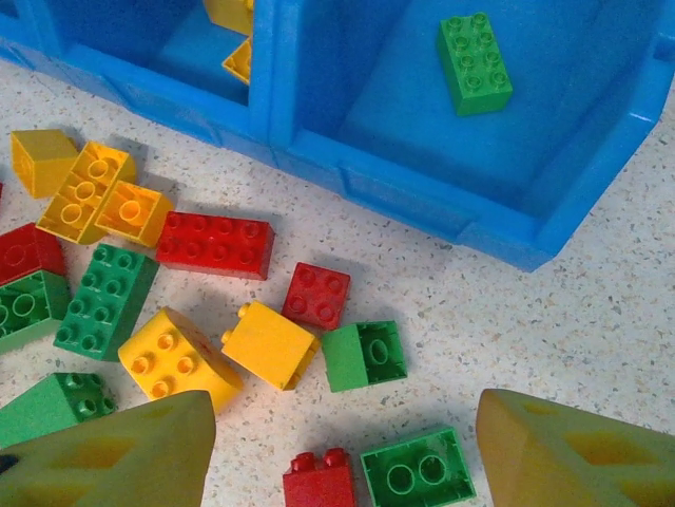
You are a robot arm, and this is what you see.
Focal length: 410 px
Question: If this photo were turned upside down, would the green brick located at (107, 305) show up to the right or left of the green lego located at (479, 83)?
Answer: right

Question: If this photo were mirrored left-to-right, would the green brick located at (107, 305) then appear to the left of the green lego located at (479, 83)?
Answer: no

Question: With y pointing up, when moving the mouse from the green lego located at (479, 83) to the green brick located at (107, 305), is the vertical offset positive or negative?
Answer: negative

